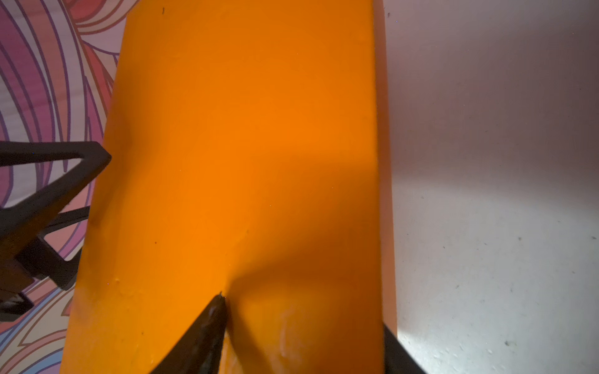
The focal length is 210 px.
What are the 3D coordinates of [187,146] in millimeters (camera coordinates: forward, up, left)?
(118, 21, 58)

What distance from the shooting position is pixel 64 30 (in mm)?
328

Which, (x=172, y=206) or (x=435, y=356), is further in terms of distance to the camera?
(x=435, y=356)

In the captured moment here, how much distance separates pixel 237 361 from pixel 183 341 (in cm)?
2.6

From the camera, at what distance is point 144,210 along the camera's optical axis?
0.131 metres

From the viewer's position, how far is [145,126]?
0.477ft

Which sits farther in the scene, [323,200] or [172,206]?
[172,206]

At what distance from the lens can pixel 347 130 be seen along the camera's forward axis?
0.071 m

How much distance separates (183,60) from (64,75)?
0.372 meters

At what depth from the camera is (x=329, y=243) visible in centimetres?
7.3

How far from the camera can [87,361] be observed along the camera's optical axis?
13.8cm

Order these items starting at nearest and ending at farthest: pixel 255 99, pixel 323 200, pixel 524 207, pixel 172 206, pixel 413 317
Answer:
pixel 323 200 → pixel 255 99 → pixel 172 206 → pixel 524 207 → pixel 413 317

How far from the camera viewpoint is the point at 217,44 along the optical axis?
116mm

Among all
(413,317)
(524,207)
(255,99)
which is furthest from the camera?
(413,317)

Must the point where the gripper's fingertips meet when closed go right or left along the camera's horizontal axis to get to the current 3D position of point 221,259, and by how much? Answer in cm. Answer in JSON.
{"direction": "left", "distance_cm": 3.2}

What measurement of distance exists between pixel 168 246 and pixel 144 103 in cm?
10.0

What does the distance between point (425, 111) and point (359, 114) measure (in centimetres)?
19.4

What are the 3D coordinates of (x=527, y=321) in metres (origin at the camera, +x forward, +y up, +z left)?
(0.161, -0.096, -0.182)

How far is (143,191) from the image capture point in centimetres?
13.5

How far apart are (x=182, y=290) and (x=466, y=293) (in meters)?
0.224

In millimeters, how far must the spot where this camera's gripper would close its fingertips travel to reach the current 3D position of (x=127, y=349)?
103

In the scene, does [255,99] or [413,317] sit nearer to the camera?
[255,99]

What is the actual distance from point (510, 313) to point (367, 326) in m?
0.190

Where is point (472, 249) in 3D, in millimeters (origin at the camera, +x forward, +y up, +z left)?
(183, -51, -159)

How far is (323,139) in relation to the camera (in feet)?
0.246

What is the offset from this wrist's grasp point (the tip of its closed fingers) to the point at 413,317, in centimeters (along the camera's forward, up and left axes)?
(10.6, -6.6, -11.7)

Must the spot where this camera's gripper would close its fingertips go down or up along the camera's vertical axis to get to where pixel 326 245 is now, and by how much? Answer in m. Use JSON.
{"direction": "up", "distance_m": 0.032}
